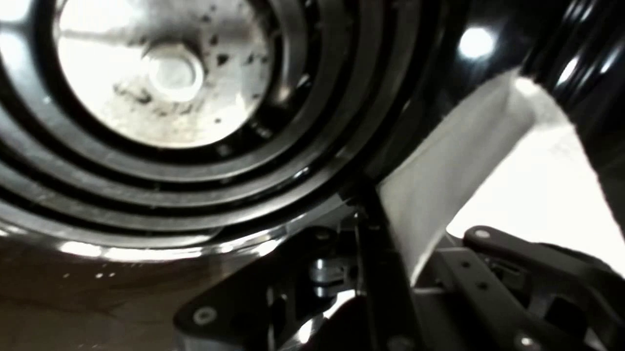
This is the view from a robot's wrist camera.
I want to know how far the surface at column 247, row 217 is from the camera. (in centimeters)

14.4 cm.

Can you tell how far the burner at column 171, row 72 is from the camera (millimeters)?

100 mm.

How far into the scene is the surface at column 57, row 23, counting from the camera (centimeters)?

8.6 cm.

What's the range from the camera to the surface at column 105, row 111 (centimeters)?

10.2 cm.

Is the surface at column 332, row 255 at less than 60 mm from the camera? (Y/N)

N.

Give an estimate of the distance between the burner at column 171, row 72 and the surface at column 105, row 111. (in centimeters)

2.2 cm.

